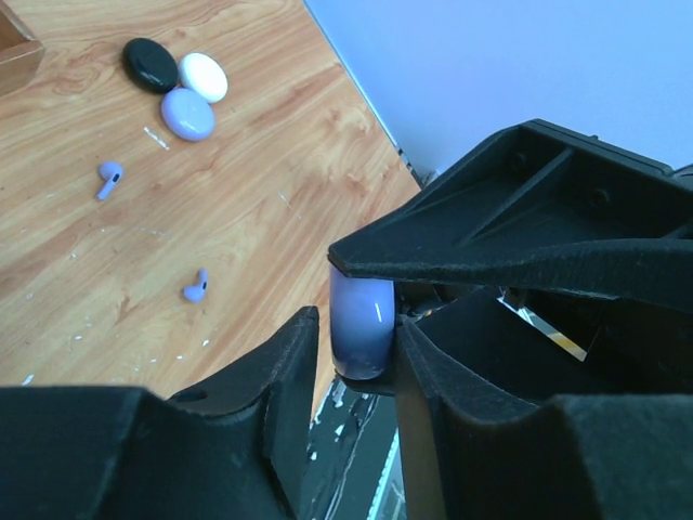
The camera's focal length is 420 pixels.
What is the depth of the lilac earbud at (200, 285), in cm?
36.2
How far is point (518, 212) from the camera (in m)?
0.126
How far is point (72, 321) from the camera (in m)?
0.288
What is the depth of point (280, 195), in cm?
47.7
